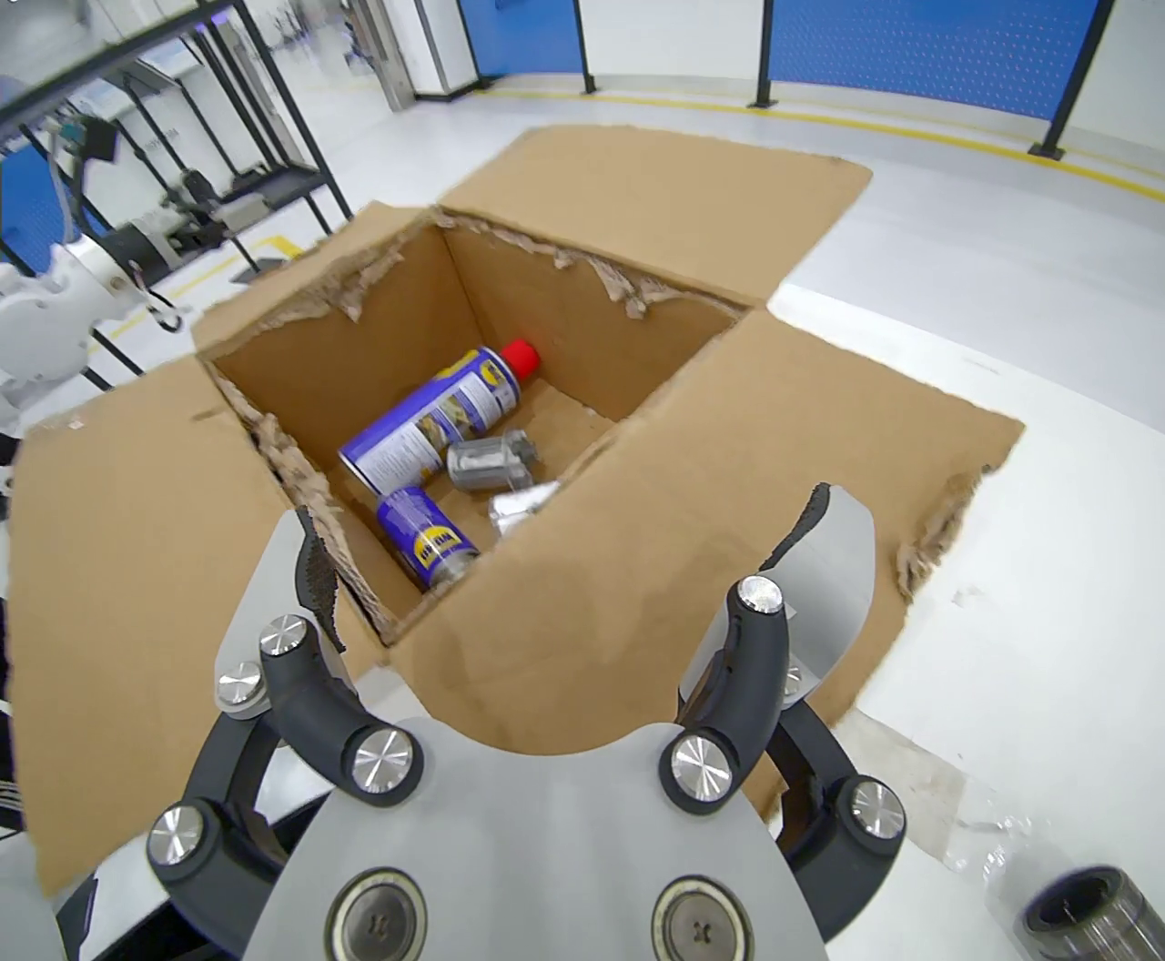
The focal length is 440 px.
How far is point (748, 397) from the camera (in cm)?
19.2
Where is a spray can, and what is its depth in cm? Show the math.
Pixel: (471, 395)
Edge pixels: (424, 386), (464, 439)
Span in the image = sqrt((464 - 424)**2 + (439 - 386)**2) = 66 px
Physical span ~ 5.8 cm
Distance = focal length * physical span / span in the image = 440 * 5.8 / 66 = 38.7 cm
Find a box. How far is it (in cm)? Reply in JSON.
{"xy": [689, 421], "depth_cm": 19.3}
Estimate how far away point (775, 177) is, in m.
0.24
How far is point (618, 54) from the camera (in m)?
2.77
